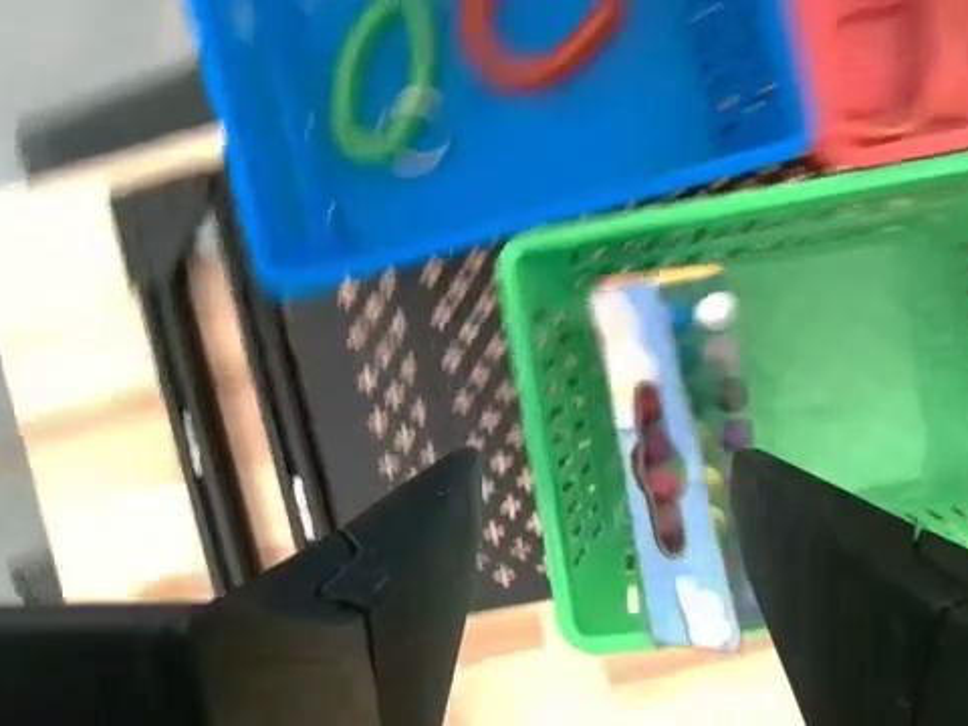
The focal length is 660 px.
The left/right gap between the gripper fingers and the blue basket located at [505, 140] measures 2.7 cm to the left.
Aligning the TCP with the green basket located at [950, 384] requires a shift to the right.
In the gripper's frame, the blue basket located at [505, 140] sits relative to its pointing line, up or down, at 5.3 cm up.
